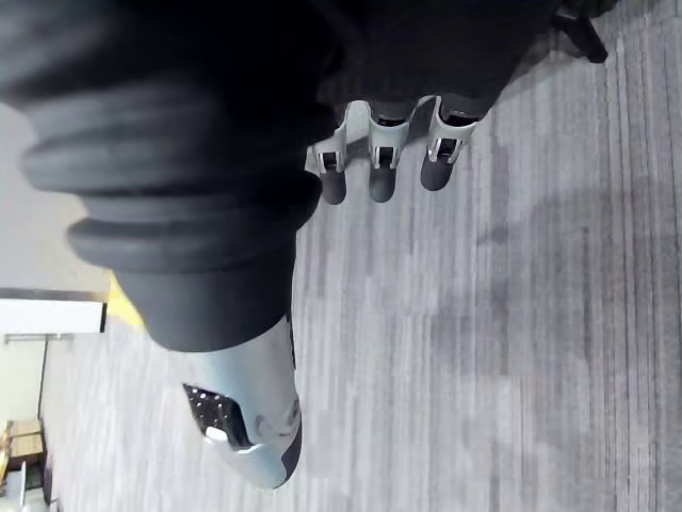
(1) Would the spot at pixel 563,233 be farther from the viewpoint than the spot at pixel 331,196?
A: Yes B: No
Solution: A: Yes
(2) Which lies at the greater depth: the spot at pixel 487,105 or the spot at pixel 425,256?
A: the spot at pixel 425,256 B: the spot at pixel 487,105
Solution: A: the spot at pixel 425,256
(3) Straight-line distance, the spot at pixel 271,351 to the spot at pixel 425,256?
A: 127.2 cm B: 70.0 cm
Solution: B: 70.0 cm
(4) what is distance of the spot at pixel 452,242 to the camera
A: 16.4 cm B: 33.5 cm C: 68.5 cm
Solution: C: 68.5 cm
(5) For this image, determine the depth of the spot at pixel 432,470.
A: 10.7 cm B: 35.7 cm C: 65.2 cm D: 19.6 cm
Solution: C: 65.2 cm
